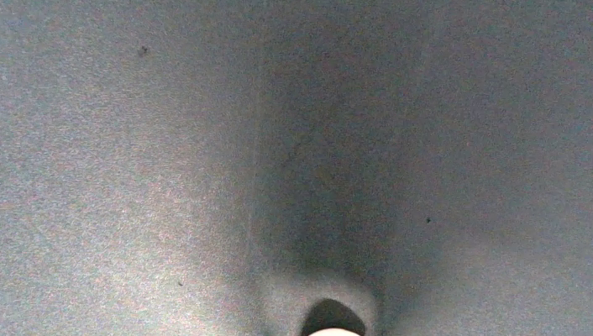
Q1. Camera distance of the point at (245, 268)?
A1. 98 millimetres

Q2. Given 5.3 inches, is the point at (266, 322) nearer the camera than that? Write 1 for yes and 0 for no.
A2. 1

